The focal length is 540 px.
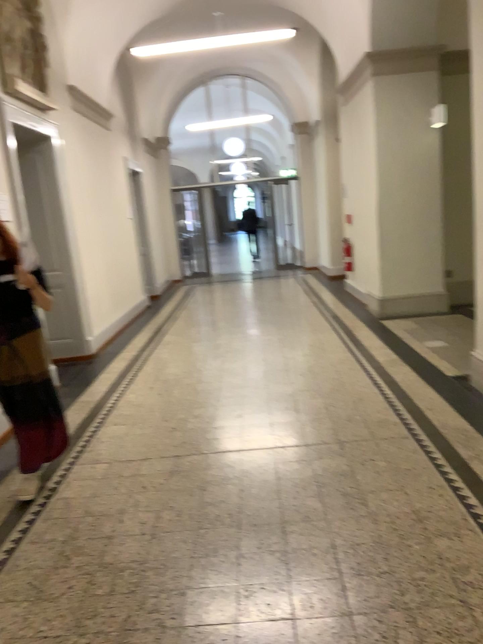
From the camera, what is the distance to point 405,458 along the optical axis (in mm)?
2951

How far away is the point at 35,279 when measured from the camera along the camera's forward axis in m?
3.10

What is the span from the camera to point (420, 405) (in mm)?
3660

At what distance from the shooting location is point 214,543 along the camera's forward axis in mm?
2367

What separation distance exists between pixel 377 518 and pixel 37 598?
147cm

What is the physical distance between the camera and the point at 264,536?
239 centimetres

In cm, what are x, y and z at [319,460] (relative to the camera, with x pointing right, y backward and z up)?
(43, -304, -79)

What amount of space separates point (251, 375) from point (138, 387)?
1.00 metres

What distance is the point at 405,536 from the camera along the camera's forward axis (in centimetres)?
229

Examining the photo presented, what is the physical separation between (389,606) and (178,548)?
915 millimetres

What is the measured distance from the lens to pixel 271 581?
6.88 ft

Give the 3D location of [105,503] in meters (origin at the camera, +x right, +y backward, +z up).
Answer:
(-0.71, -2.80, -0.95)

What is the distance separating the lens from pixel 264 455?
125 inches

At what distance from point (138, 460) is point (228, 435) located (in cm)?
60

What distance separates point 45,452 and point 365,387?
233cm

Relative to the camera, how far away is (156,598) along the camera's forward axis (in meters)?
2.06

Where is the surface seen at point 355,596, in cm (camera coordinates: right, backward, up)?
(41, -198, -101)

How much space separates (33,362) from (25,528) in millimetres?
901
